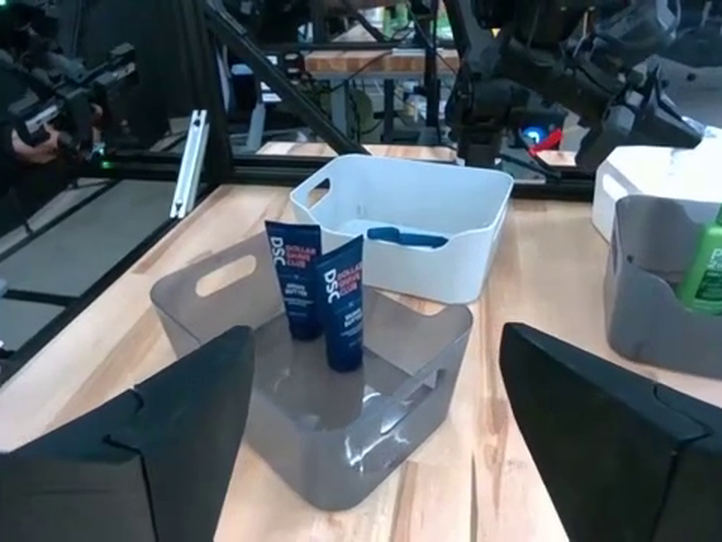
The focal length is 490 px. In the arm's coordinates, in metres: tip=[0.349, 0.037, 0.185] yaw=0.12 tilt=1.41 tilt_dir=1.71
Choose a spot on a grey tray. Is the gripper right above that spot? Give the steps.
Grey tray: at (202, 294)
Spot straight below the gripper: below the picture
Offset right in the picture ≈ -0.134 m
Offset up in the picture ≈ 0.242 m
Picture right, in the arm's axes = (cos(yaw), sin(yaw)) = (cos(0.12), sin(0.12)) = (0.993, 0.120)
Picture up, in the arm's axes = (-sin(yaw), cos(yaw)) = (-0.120, 0.993)
Move = offset right × picture right + offset up × picture up = -0.134 × (0.993, 0.120) + 0.242 × (-0.120, 0.993) = (-0.162, 0.224) m
Goal = tip + move = (0.349, 0.037) + (-0.162, 0.224) = (0.187, 0.261) m
Length of the move = √((-0.162)² + 0.224²) = 0.276 m
Lined up (within 0.02 m)? 0.276 ≥ 0.02, so no
